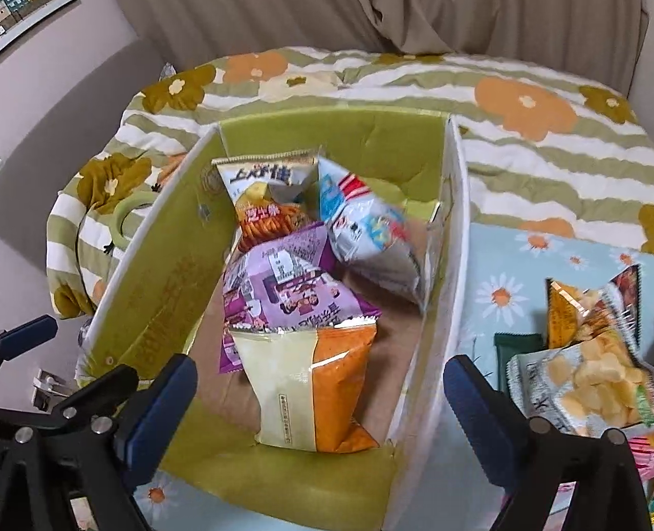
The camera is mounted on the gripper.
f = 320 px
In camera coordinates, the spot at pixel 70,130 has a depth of 0.759 meters.
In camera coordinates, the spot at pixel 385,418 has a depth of 0.223 meters.
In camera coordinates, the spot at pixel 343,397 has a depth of 0.188 meters.
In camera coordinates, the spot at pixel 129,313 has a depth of 0.242 meters.
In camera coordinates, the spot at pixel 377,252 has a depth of 0.216 meters.
